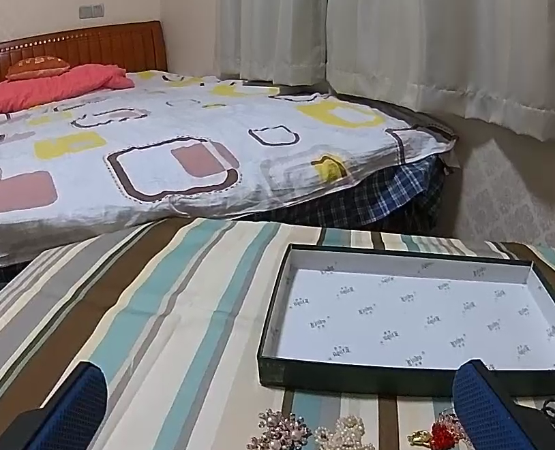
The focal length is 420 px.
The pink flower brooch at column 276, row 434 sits 29.2 centimetres from the camera.
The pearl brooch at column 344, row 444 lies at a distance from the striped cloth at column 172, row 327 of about 22.4 centimetres.
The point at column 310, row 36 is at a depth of 141.5 centimetres.
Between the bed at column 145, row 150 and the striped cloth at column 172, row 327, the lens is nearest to the striped cloth.
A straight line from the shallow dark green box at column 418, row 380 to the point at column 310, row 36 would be 136.0 centimetres long.
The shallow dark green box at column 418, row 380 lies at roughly 32.7 centimetres from the camera.
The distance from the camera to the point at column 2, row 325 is 41.4 centimetres.
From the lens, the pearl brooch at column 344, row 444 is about 27.9 centimetres away.
